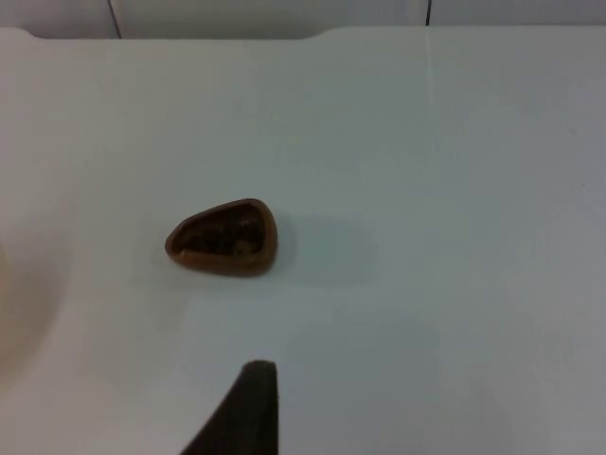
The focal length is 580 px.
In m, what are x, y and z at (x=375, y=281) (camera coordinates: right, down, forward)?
(0.061, 0.031, 0.479)

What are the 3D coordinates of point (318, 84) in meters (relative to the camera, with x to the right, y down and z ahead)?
(0.019, -0.182, 0.661)

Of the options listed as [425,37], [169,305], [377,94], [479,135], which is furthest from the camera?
[425,37]

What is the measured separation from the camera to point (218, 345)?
44.5cm

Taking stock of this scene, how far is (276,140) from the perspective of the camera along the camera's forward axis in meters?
0.60

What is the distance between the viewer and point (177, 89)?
665 mm

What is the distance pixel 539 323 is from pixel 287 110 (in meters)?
0.34

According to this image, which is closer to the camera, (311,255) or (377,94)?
(311,255)

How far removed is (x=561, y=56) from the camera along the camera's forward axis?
2.220 feet

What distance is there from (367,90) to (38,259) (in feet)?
1.26

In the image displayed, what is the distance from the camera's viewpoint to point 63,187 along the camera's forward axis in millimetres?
567

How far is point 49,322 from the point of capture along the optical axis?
46.6 cm

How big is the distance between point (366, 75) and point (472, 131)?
0.481 ft

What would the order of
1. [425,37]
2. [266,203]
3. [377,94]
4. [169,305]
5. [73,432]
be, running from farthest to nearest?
1. [425,37]
2. [377,94]
3. [266,203]
4. [169,305]
5. [73,432]

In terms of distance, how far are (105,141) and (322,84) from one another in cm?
24.6

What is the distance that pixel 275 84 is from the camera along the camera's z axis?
2.179 feet

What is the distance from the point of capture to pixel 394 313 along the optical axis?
457 millimetres

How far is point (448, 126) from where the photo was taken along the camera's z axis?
1.980ft

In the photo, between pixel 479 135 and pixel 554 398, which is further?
pixel 479 135

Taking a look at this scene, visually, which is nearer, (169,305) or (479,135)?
(169,305)

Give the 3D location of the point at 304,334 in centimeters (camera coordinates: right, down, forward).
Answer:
(0.2, 7.0, 44.8)

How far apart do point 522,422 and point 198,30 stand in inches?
23.83

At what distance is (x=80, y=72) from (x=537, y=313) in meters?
0.57
